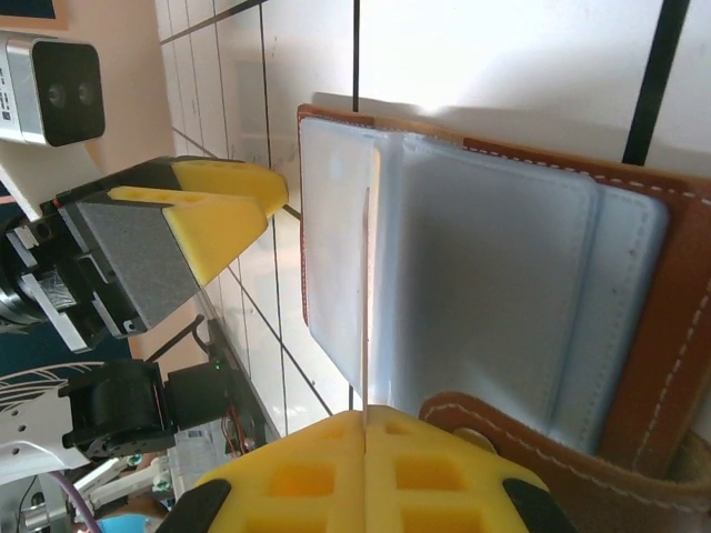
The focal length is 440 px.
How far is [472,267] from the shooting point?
0.099 meters

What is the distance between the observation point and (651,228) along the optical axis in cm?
6.5

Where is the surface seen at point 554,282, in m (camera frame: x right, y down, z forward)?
(0.037, 0.002, 0.080)

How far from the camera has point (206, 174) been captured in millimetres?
226

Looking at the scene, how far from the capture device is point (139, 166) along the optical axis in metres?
0.225

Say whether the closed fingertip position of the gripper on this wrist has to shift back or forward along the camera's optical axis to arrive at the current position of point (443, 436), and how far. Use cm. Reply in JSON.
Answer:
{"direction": "back", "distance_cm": 1.7}

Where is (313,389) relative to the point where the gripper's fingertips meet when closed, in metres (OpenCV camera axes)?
(-0.026, 0.034, 0.161)

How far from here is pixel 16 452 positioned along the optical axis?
0.369 meters

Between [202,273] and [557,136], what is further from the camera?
[202,273]

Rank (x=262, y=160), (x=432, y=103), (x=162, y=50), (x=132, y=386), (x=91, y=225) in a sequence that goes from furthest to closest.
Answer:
(x=162, y=50)
(x=132, y=386)
(x=262, y=160)
(x=91, y=225)
(x=432, y=103)

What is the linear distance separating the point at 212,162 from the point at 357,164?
0.129m

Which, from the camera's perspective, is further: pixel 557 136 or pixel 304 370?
pixel 304 370

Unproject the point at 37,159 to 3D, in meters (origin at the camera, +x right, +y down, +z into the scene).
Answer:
(-0.145, -0.051, 0.198)

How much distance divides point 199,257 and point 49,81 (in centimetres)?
9.6

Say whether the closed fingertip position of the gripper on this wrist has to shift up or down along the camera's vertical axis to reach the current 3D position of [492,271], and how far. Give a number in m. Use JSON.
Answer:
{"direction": "up", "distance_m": 0.034}

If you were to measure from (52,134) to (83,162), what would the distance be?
0.121ft

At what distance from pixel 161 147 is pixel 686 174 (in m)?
0.656

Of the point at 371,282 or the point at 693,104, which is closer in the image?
the point at 693,104

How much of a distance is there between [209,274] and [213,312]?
15.75 inches

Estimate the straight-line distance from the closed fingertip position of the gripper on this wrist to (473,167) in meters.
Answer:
0.061

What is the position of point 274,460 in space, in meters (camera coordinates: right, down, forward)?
(-0.013, 0.030, 0.069)

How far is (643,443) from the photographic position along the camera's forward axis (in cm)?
7.2

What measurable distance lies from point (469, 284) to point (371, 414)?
38mm

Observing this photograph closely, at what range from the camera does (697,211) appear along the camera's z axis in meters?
0.061

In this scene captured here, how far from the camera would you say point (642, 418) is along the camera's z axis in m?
0.072

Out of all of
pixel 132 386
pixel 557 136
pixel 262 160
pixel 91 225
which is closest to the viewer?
pixel 557 136

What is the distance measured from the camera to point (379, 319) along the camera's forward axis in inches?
5.39
